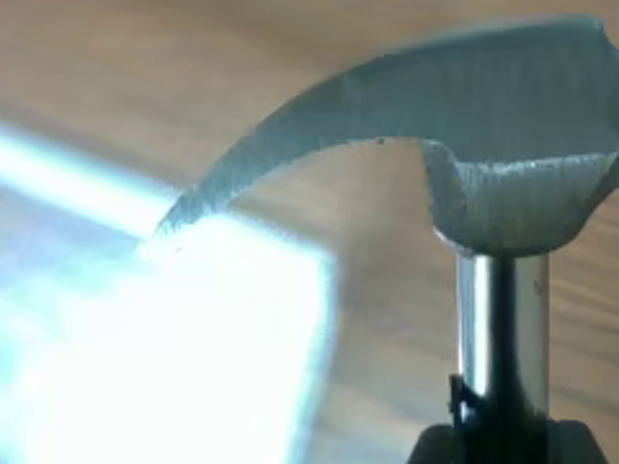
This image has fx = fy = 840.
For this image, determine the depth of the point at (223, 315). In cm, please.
32.6
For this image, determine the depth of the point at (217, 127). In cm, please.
31.9
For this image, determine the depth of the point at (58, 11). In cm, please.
32.6
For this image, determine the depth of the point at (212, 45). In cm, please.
31.6
